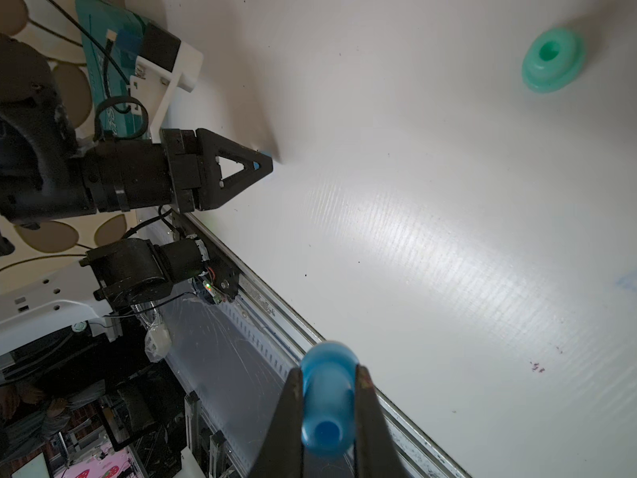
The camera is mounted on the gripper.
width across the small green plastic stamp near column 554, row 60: 0.027 m
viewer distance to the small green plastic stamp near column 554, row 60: 0.133 m
